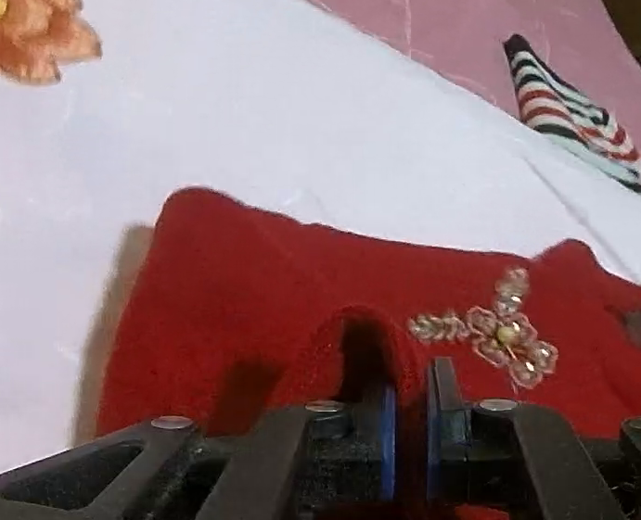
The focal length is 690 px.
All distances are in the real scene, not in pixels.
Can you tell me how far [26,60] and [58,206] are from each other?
0.053m

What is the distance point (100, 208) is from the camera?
187mm

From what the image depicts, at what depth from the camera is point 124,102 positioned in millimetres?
211

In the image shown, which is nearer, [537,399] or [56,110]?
[56,110]

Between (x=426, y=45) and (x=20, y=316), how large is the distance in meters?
0.783

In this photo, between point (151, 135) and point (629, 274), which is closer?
point (151, 135)

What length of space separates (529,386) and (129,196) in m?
0.145

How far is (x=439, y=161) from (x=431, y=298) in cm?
7.9

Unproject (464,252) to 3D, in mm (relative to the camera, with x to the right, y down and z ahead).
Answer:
(52, -3, 250)

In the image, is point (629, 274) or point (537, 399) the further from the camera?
point (629, 274)

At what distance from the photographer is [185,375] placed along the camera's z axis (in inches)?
5.98

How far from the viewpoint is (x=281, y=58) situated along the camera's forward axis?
26.8cm

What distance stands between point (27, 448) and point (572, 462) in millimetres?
117

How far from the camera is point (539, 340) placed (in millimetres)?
245

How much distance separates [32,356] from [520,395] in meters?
0.155

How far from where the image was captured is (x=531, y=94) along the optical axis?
36.60 inches

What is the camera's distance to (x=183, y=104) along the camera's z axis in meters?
0.224

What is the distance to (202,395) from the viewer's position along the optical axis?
15.0 centimetres

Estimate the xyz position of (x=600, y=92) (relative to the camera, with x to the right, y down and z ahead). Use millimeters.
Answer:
(478, -288, 1098)

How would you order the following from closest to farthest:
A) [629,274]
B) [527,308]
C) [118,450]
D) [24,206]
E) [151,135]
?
[118,450], [24,206], [151,135], [527,308], [629,274]

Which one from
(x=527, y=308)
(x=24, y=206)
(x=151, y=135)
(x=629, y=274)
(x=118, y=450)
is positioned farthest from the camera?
(x=629, y=274)

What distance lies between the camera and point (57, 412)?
0.499 feet

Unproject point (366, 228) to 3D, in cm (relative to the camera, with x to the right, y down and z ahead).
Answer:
(1.6, -1.1, 23.9)
